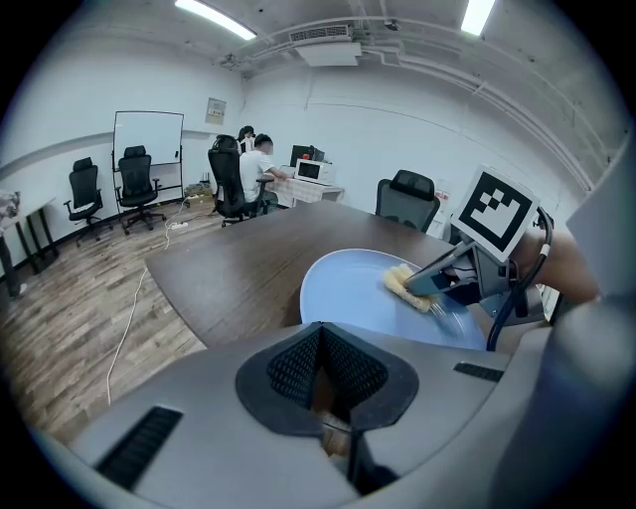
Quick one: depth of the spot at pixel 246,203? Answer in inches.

About 62.8 in

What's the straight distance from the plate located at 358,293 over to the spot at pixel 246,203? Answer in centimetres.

About 175.7 cm

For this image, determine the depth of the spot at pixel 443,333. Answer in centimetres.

About 15.8 cm

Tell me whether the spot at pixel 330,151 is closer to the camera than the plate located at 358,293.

No

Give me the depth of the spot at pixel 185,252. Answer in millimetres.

About 205 mm

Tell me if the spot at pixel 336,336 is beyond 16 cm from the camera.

No

